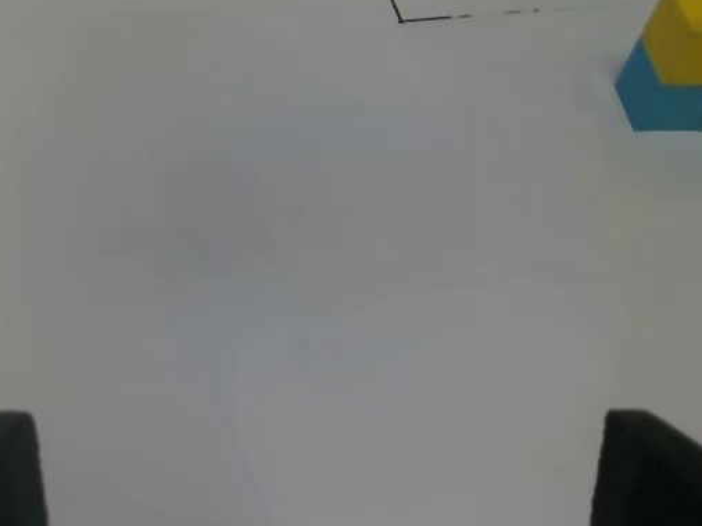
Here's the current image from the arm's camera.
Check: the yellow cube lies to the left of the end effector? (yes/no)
No.
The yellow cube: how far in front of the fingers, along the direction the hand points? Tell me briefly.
Estimated 34.8 centimeters.
